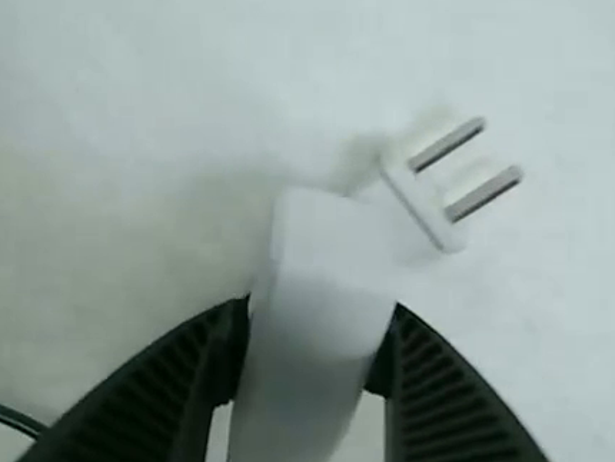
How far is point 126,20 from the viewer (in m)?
0.125

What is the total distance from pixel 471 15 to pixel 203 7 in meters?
0.050

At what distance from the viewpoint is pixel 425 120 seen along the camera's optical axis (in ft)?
0.430

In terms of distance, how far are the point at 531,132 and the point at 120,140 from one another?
8.4 centimetres

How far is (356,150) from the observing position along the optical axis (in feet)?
0.440

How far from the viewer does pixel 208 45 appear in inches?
4.98

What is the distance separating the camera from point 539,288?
14.5 cm

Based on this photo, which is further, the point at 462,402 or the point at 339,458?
the point at 339,458

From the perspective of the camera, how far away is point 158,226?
0.469ft

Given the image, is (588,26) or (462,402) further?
(588,26)

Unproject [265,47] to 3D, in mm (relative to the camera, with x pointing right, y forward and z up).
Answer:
(-8, 126, 36)

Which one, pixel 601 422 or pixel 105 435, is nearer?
pixel 105 435

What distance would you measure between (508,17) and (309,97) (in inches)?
1.56

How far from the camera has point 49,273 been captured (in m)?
0.149

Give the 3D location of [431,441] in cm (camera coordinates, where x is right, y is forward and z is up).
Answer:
(1.8, 9.4, -3.0)

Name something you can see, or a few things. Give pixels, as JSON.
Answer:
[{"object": "white two-prong plug", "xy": [325, 256]}]

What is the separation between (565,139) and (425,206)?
0.102ft

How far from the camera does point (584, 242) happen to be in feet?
0.459
